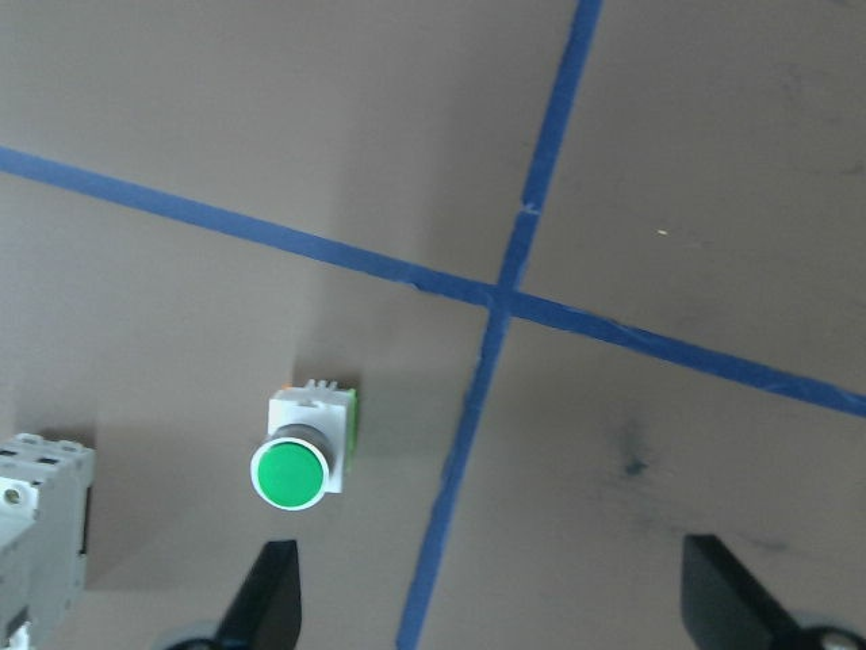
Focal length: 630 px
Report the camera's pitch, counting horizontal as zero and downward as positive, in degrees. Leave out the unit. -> 80
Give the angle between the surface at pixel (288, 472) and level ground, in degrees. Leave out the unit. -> 2
